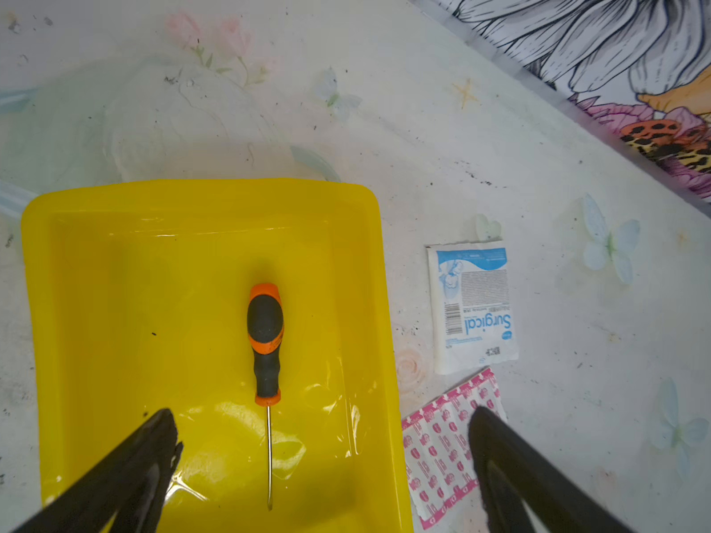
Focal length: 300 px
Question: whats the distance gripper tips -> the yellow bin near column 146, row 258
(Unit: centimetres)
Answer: About 17.6 centimetres straight-line.

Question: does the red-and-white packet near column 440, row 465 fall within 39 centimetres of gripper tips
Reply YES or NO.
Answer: YES.

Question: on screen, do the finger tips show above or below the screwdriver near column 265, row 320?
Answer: The finger tips appear below the screwdriver near column 265, row 320 in the image.

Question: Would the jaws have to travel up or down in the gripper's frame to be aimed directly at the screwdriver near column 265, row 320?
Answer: In the gripper's frame, the vertical direction toward the screwdriver near column 265, row 320 is down.

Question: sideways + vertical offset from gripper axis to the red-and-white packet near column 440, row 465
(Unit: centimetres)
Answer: The gripper should go 10.4 centimetres right and 18.8 centimetres down.

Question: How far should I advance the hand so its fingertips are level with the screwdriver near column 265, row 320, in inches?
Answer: Estimated 4.0 inches.

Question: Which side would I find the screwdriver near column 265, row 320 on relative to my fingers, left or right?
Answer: Easy: left.

